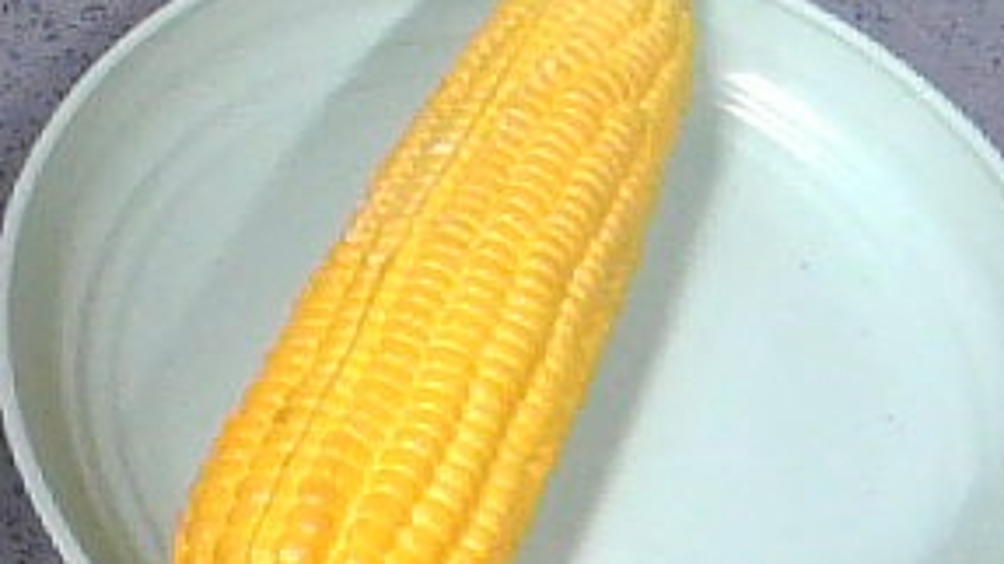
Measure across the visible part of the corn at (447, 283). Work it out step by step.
True span ~ 4.8 cm
Edge pixels: (344, 231), (597, 358)
Span in the image = sqrt((597 - 344)**2 + (358 - 231)**2) = 283 px
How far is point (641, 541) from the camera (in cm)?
30.7
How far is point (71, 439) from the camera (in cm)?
29.4
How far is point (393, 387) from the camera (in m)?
0.27
